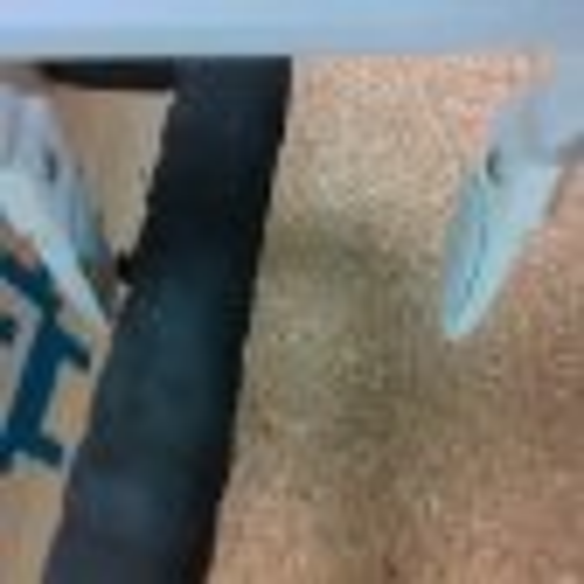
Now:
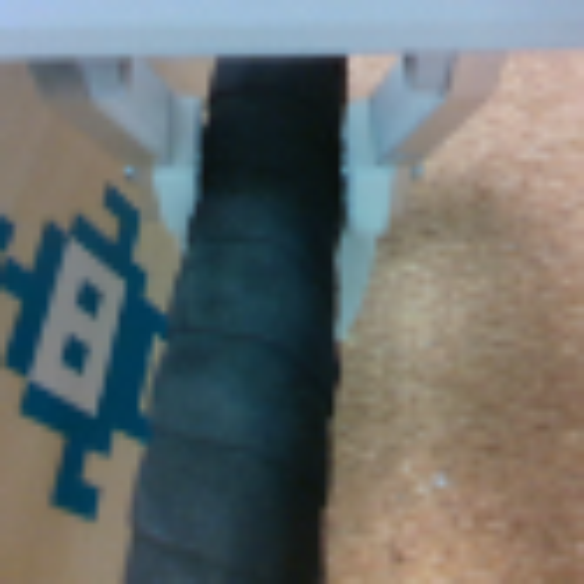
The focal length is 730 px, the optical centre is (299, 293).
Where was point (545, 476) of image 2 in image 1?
[530, 513]
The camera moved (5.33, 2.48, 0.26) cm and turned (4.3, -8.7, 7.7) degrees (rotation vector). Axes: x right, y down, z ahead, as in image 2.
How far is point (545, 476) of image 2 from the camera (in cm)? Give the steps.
In image 1: (530, 513)
Lens distortion: small
Corrected for the turn = (530, 513) rotated by (-4.3, 8.7, -7.7) degrees = (702, 547)
Shift in x = 702 - 545 = 157 px
Pixels from centre = 702 - 299 = 403 px
Depth = (focal length · move right - pixels from centre · move ahead) / shift = (730 · 5.33 - 403 · 0.26) / 157 = (3890.9 - 104.78) / 157 = 3786.12 / 157 = 24.1 cm
